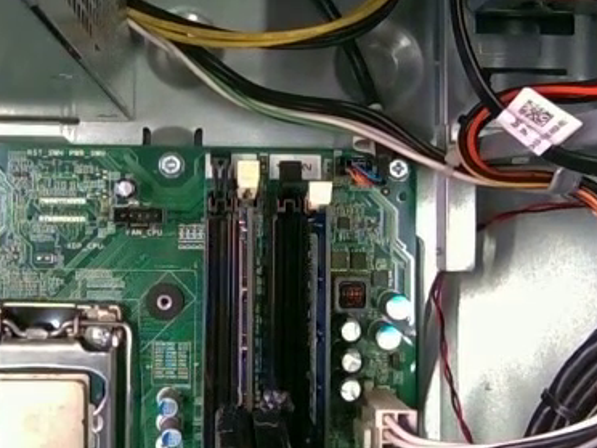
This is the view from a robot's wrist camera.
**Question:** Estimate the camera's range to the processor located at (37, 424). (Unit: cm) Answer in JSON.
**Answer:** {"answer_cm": 19.0}

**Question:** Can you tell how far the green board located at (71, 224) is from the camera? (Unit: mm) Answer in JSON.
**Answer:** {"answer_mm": 195}

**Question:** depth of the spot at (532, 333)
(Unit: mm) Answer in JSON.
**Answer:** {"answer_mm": 235}

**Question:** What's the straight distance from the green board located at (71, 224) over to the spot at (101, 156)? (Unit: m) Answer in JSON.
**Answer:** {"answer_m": 0.024}

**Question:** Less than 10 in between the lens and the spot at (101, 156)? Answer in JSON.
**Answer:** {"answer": true}

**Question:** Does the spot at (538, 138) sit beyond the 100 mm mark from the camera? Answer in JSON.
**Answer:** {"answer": true}

